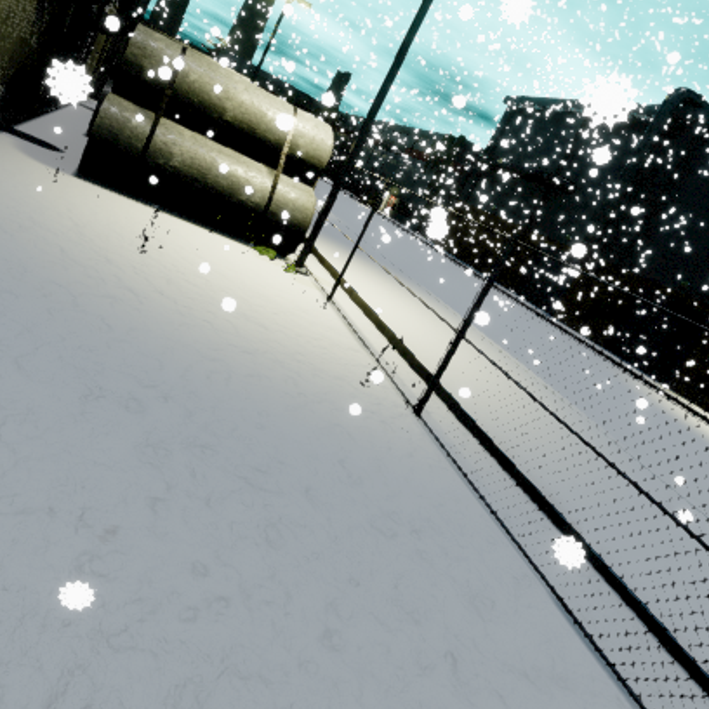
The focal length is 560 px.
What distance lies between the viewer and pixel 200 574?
3966 mm

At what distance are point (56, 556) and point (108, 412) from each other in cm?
170

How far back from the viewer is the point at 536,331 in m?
28.7

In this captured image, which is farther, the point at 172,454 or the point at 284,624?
the point at 172,454

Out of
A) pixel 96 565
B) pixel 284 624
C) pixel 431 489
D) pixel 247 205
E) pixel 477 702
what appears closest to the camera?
pixel 96 565

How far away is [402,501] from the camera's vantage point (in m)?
6.18

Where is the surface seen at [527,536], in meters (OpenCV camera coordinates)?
(2.02, 2.07, 6.92)

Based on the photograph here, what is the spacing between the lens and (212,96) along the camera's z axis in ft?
42.4

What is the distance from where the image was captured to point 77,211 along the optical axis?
9772mm

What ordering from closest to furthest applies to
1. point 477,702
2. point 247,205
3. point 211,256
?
point 477,702 → point 211,256 → point 247,205

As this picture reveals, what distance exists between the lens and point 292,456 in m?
5.90

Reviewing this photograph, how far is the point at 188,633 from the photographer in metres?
3.54

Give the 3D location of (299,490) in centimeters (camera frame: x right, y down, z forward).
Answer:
(-51, 123, 539)

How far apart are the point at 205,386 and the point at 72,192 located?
697cm

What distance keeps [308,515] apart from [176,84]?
1148 cm

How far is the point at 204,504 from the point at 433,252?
44022mm

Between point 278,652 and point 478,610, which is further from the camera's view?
point 478,610

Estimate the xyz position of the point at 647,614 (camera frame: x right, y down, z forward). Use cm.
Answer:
(310, 270, 640)

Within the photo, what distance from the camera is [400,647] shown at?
4.31m

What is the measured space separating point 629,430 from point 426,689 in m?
14.5

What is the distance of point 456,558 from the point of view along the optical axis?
5.69m

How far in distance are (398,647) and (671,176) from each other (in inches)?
1495

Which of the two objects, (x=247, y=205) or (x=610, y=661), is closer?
(x=610, y=661)
